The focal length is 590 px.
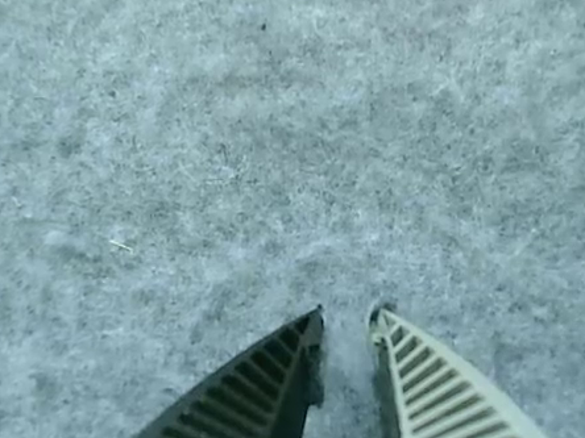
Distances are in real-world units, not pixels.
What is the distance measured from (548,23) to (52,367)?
0.475ft

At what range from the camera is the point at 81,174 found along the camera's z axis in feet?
0.52

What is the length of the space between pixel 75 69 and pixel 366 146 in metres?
0.08

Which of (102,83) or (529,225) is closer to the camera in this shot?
(529,225)

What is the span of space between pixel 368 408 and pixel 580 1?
0.336 ft

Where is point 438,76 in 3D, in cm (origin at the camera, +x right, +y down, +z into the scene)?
(3.3, -3.3, 13.6)

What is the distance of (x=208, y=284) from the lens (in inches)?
5.73

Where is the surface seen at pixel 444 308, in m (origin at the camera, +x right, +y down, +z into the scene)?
(0.034, 0.020, 0.131)

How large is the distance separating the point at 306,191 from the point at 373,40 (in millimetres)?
39

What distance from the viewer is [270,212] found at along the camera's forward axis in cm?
14.3

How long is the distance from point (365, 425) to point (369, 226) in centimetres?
4.5

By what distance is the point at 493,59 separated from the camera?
0.13 m

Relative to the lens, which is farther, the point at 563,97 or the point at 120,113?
the point at 120,113

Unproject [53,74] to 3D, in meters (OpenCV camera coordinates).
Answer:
(-0.062, -0.038, 0.163)

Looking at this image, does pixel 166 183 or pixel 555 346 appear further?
pixel 166 183

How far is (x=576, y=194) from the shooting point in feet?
0.41

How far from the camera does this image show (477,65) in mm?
134

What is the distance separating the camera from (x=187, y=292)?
0.482ft

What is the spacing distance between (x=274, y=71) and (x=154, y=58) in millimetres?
32

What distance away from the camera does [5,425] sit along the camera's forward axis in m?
0.16

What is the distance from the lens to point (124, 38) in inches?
6.23
